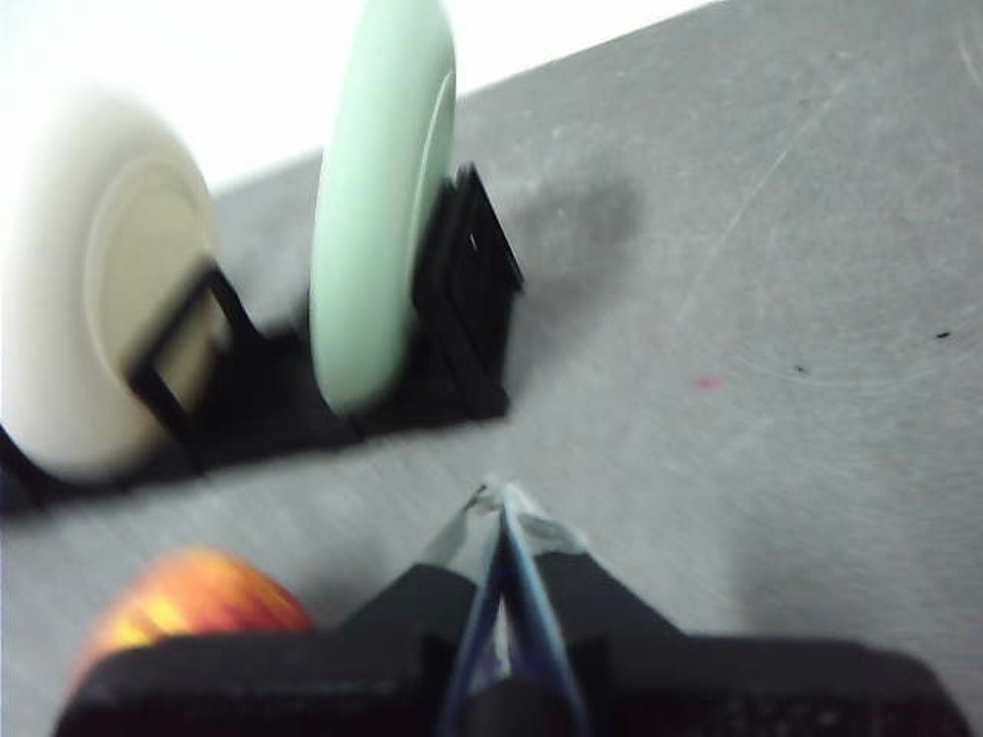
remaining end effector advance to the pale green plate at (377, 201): 12.9 cm
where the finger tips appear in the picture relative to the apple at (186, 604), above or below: above
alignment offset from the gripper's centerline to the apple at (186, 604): left: 10.3 cm and down: 8.1 cm
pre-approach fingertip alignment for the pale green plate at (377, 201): left: 4.3 cm and up: 3.9 cm
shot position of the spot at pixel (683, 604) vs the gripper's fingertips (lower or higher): lower
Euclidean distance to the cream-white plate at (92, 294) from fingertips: 26.4 cm
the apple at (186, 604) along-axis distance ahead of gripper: 6.7 cm
